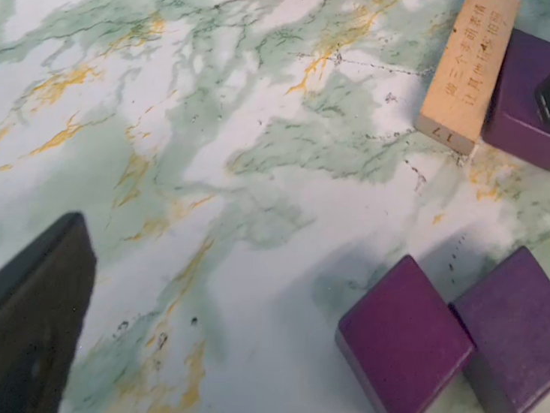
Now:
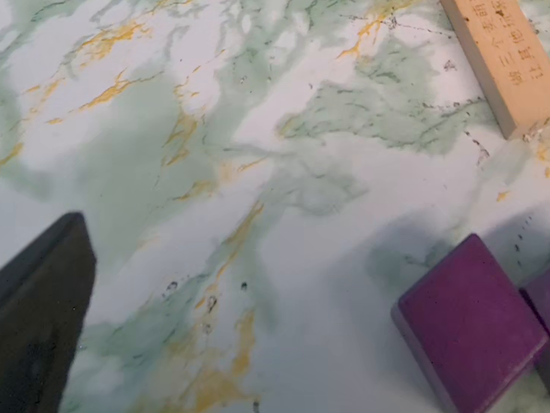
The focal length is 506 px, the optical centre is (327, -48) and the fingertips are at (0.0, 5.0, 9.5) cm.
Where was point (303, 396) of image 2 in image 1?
out of view
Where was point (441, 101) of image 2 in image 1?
[383, 132]
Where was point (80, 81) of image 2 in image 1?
[31, 126]
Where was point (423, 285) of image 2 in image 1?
[362, 307]
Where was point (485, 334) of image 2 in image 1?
[417, 349]
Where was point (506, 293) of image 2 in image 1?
[436, 309]
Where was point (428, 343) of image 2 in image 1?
[366, 362]
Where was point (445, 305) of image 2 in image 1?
[382, 325]
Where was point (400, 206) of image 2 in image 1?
[344, 233]
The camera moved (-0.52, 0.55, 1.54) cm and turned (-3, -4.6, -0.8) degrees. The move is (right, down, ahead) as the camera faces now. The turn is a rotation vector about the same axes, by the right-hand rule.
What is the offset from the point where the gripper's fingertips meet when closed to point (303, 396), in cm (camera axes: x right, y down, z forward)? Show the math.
Same point in image 1: out of view, so can't triangulate
Depth ≈ 15.0 cm
Right of the camera ≈ -0.7 cm
Down from the camera ≈ 12.4 cm
Offset = (right, down, depth) - fingertips = (-0.7, 12.4, 15.0) - (0.0, 5.0, 9.5) = (-0.7, 7.4, 5.5) cm
Is that point where the fingertips would close? no
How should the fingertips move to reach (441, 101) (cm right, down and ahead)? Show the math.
Same point in image 1: (383, 132)
Lens distortion: small
Corrected for the turn = (383, 132) rotated by (3, 4.6, 0.8) degrees = (421, 106)
Disparity in x = 421 - 441 = -20 px
Pixels from centre = 421 - 327 = 94 px
Depth = (focal length * move right - pixels from centre * move ahead) / disparity = (506 * (-0.52) - 94 * 1.54) / (-20) = (-263.12 - 144.76) / (-20) = -407.88 / (-20) = 20.4 cm
Right of the camera ≈ 4.6 cm
Down from the camera ≈ 5.7 cm
Offset = (right, down, depth) - fingertips = (4.6, 5.7, 20.4) - (0.0, 5.0, 9.5) = (4.6, 0.7, 10.9) cm
Is that point where the fingertips would close? no
